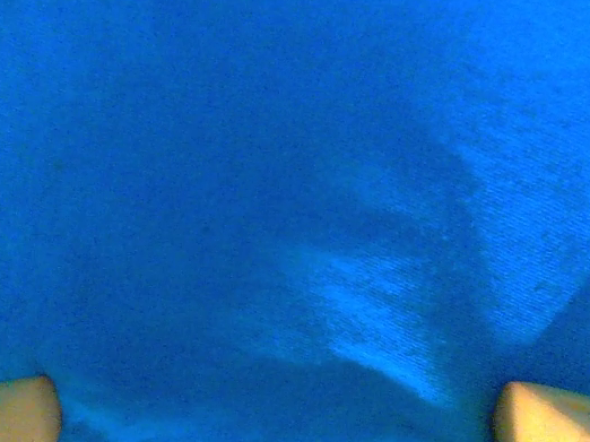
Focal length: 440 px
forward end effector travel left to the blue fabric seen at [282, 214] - 0.3in.
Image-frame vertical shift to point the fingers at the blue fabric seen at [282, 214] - Up.
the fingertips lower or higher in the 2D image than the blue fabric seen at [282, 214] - Lower.
